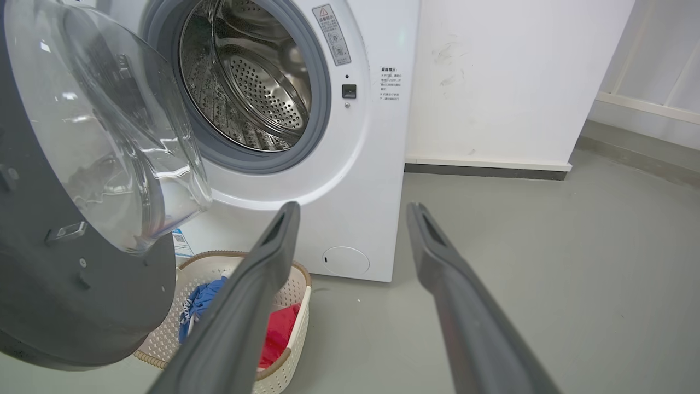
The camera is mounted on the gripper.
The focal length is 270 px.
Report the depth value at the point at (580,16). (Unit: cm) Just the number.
78.2
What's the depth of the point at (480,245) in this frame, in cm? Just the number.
81.2
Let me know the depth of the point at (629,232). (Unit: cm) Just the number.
82.9
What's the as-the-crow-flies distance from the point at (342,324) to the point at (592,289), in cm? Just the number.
64.8
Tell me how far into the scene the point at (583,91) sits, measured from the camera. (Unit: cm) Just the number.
89.3
